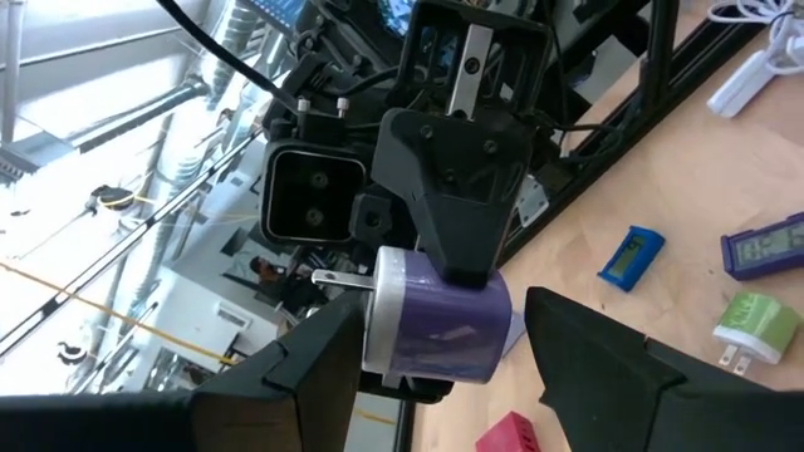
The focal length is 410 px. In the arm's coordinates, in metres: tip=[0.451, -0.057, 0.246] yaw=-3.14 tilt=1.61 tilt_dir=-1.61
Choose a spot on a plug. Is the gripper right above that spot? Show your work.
Plug: pixel (749, 79)
Where the gripper would land: (442, 301)
Gap right in the image: about 0.244 m
Gap up in the image: about 0.303 m
Image right, in the arm's axes = (cos(yaw), sin(yaw)) = (cos(-3.14), sin(-3.14)) = (-1.000, -0.002)
Image up, in the arm's axes = (-sin(yaw), cos(yaw)) = (0.002, -1.000)
Move = gap right * image right + gap up * image up = 0.244 * (-1.000, -0.002) + 0.303 * (0.002, -1.000) = (-0.243, -0.303) m
New position = tip + move = (0.451, -0.057) + (-0.243, -0.303) = (0.208, -0.360) m
Length of the move = sqrt((-0.243)^2 + (-0.303)^2) = 0.388 m
Lined up (within 0.02 m)? 0.388 >= 0.02, so no
